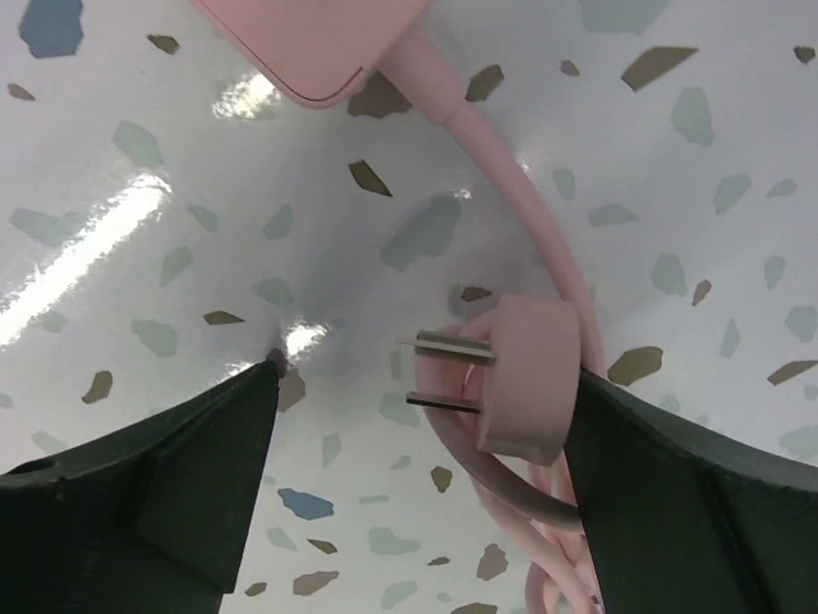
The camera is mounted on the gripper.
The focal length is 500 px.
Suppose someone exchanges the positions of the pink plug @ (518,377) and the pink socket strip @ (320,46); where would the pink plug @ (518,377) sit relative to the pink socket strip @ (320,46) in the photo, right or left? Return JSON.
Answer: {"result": "left"}
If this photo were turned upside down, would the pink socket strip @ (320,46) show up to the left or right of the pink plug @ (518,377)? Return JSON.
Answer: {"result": "right"}
